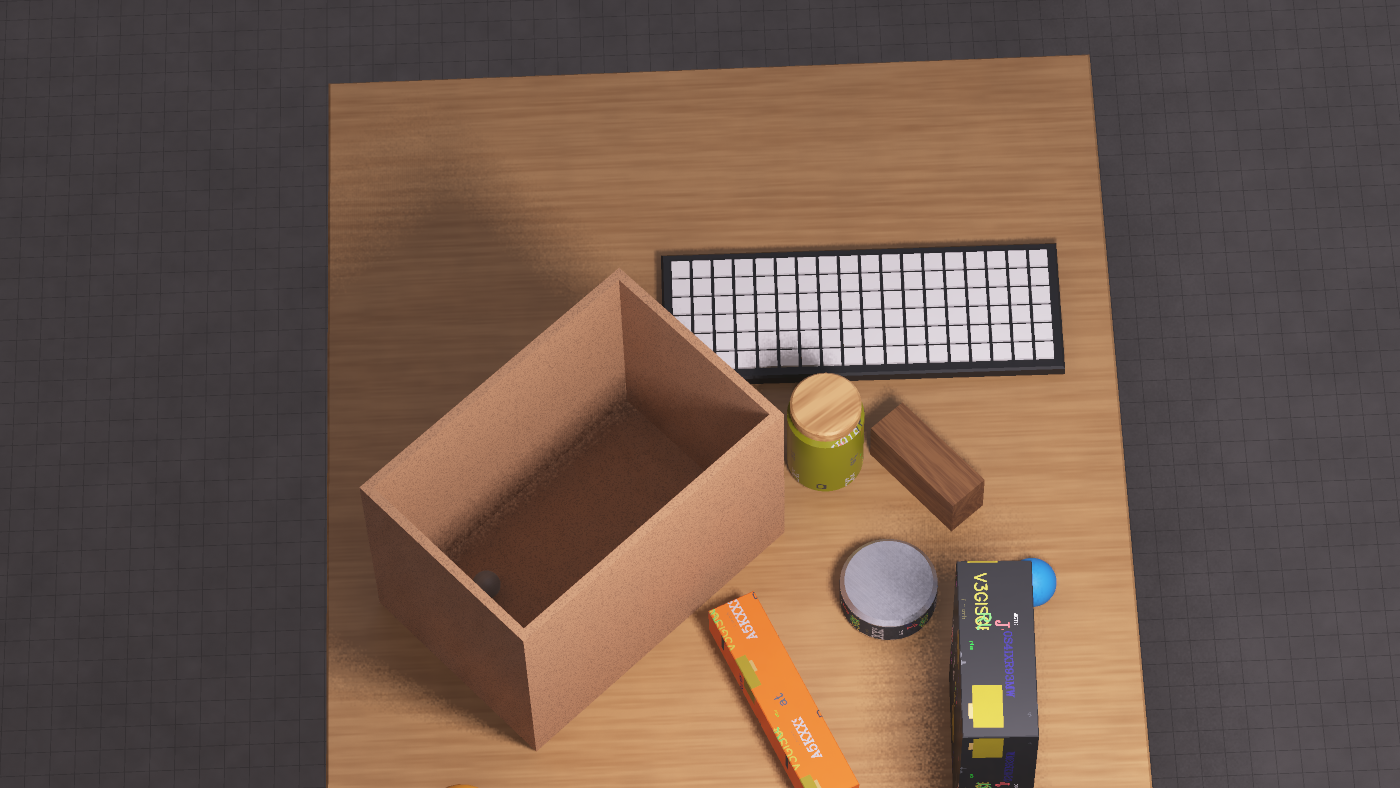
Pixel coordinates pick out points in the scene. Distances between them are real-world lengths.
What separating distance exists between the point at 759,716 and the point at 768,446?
0.798ft

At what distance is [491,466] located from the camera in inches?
163.58

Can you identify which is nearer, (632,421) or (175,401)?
(632,421)

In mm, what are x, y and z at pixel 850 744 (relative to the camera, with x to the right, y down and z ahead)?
(129, 301, 4122)

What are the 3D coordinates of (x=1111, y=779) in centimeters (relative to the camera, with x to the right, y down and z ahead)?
(35.2, 33.0, 410.2)

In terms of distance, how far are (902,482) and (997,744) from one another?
0.406 m

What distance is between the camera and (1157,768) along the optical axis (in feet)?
16.724

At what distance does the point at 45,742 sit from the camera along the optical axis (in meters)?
5.136

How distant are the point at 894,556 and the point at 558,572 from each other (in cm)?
29.5

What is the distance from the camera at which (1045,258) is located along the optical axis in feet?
14.198

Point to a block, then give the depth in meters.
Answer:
(927, 466), 4.193 meters

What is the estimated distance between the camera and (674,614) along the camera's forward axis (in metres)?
4.152

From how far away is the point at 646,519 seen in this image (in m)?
4.225

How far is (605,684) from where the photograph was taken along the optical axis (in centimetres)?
414.0

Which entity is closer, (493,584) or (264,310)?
(493,584)

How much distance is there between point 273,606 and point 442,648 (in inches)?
43.24

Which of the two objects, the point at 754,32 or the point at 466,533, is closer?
the point at 466,533

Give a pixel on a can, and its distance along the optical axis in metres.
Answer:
(888, 589), 4.153 metres

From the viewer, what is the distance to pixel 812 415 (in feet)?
13.624
